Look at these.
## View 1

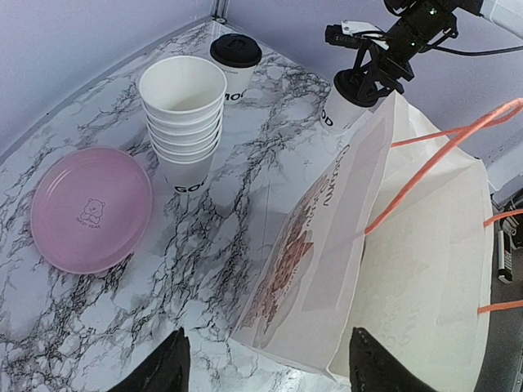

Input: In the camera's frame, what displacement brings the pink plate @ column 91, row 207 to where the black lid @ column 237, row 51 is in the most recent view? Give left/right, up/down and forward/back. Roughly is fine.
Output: right by 212 mm, up by 256 mm, forward by 50 mm
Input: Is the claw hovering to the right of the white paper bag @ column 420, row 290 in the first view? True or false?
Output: false
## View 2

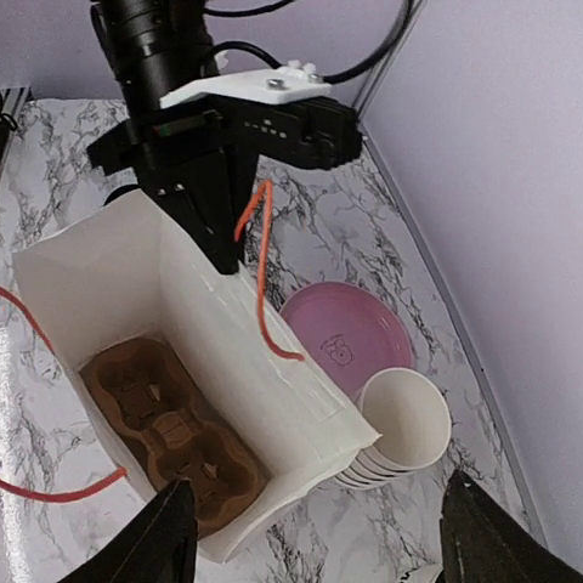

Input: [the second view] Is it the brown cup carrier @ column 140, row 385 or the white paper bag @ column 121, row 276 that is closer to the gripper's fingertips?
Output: the white paper bag
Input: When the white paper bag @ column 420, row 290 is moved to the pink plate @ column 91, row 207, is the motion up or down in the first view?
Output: up
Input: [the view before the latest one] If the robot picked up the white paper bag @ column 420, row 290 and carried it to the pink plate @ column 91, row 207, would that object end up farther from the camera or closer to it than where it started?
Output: farther
